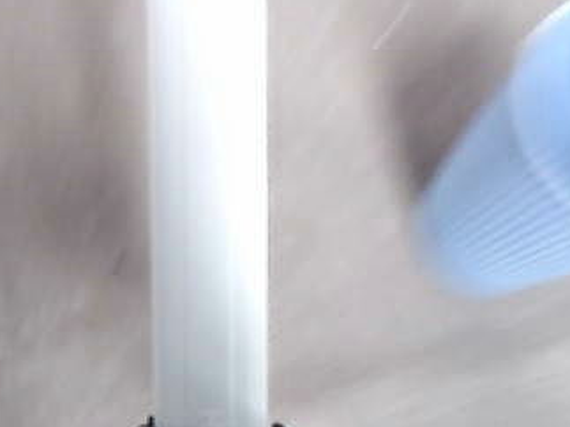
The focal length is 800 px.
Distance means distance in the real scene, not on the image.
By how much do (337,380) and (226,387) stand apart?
207 millimetres

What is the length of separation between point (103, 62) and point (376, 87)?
12.2 centimetres

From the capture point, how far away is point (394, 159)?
1.181 feet

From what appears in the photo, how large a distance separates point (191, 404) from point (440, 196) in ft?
0.757

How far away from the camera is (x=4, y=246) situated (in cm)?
29.9

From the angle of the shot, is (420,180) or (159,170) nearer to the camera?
(159,170)

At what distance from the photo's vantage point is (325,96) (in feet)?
1.191

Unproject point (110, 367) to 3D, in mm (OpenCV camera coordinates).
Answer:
(-65, 58, 292)

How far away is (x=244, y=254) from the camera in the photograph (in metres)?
0.114

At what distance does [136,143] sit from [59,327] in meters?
0.084

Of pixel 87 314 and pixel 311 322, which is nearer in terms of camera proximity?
pixel 87 314

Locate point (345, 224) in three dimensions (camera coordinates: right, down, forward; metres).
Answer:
(0.025, 0.005, 0.341)

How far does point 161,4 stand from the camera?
11.5 centimetres

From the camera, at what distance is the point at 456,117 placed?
377 mm

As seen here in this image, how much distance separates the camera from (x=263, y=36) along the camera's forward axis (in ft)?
0.386

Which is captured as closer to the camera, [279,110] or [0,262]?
[0,262]

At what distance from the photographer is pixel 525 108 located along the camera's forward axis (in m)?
0.251

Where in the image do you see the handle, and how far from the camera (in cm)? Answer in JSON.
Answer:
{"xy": [207, 219], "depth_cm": 11.3}
